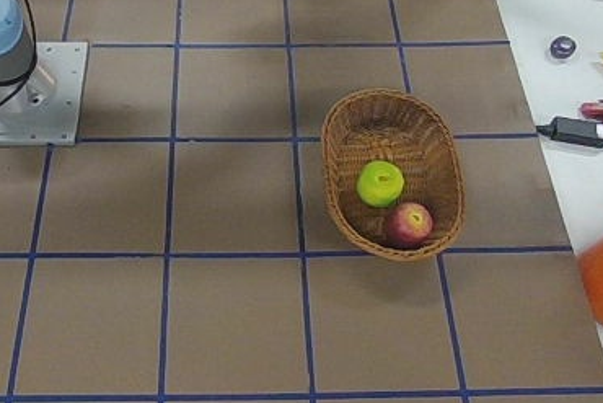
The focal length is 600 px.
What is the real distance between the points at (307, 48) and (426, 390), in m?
0.716
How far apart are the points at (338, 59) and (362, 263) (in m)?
0.455
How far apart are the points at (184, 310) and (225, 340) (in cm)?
8.5
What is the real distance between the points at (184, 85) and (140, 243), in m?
0.359
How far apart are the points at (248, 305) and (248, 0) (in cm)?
70.3
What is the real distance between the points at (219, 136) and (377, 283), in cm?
40.7
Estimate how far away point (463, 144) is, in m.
1.167
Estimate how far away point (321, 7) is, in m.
1.351
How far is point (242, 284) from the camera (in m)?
1.035
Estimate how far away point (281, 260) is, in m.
1.055
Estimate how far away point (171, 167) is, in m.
1.149
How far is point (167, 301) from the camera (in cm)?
102.5
